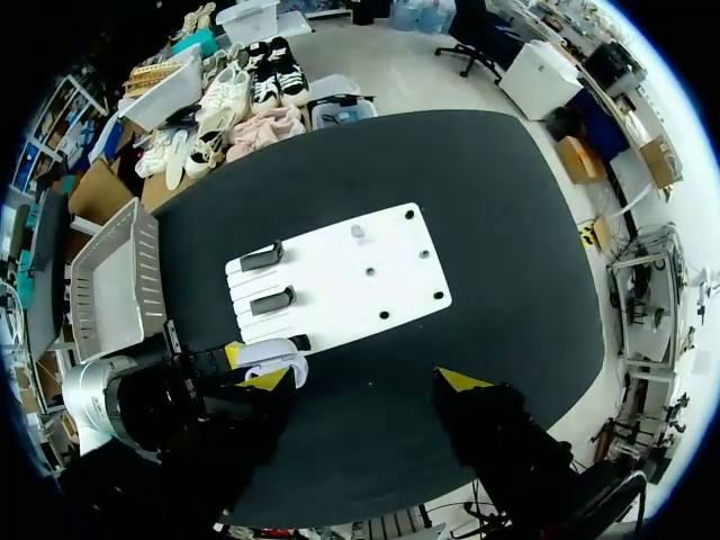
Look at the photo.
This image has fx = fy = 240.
Seen from the camera, the point at (269, 293) lies at a depth of 30.9 centimeters.
Between the point at (485, 350) and the case at (271, 361), the one closer to the camera is the case at (271, 361).
Along the camera's viewing axis, the point at (532, 257) is 34.5 centimeters out.
Of the point at (368, 82) and the point at (480, 308), the shallower in depth is the point at (480, 308).
The straight-line distance between the point at (485, 350) and the case at (271, 361) is 31.0 centimeters.
The distance from the point at (532, 257) to the point at (432, 236) is 20.0 centimeters.
The point at (432, 236) has a depth from the camera of 33.7 centimeters.
